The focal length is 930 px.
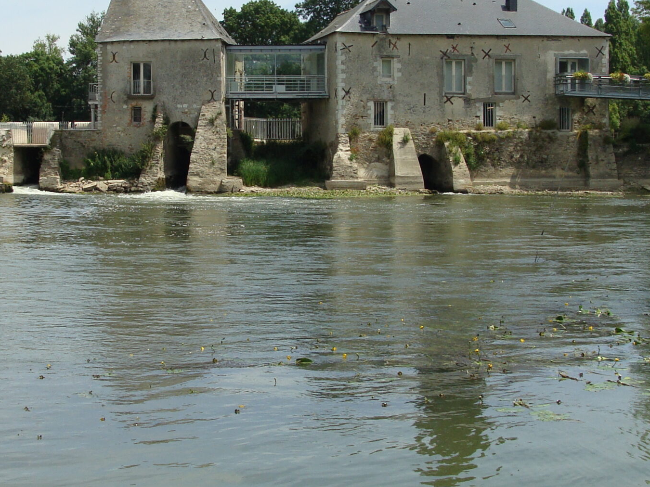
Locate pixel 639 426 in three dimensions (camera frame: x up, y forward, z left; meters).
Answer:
(-1.43, 7.59, -2.48)

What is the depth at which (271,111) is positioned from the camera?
6216 cm

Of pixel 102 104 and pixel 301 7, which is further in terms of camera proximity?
pixel 301 7

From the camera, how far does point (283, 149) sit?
43934 millimetres

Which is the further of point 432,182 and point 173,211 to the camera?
point 432,182

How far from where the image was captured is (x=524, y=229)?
79.8 ft

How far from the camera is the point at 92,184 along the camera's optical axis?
3975cm

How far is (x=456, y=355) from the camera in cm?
993

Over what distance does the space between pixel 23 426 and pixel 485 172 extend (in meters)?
35.2

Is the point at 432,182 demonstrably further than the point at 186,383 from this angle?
Yes

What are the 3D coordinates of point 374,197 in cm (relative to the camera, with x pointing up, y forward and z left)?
(187, 3718, -196)

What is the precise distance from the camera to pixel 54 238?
21727 millimetres

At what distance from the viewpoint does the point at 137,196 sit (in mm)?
37362

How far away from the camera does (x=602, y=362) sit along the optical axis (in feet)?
31.8

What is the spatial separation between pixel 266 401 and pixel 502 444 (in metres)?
2.10

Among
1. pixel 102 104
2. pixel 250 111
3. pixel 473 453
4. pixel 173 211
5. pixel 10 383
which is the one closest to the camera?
pixel 473 453

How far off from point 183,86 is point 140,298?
2814cm

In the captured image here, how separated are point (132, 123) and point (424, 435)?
35150 millimetres

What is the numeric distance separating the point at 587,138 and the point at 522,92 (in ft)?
11.4

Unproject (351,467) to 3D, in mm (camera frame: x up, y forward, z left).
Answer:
(-1548, 6595, -177)

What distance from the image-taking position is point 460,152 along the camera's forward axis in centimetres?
3987

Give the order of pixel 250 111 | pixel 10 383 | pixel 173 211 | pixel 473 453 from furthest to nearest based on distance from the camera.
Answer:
1. pixel 250 111
2. pixel 173 211
3. pixel 10 383
4. pixel 473 453

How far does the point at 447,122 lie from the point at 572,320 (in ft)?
99.1
